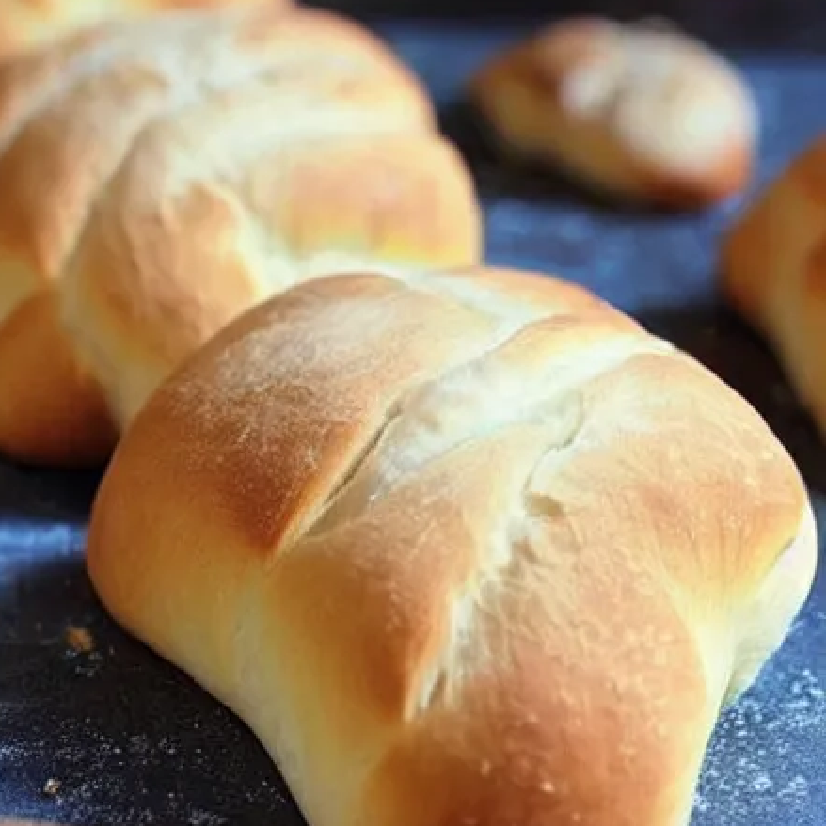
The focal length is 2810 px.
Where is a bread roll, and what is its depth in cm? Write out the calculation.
Location: (461, 580)
Opposite edges: (179, 371), (704, 749)
Size in pixels = √((704 - 179)² + (749 - 371)²) = 647 px
True size ≈ 9.5 cm
Distance = focal length × true size / size in pixels = 2810 × 9.5 / 647 = 41.3 cm
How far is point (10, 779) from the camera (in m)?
0.424
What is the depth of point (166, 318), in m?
0.488
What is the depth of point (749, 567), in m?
0.420
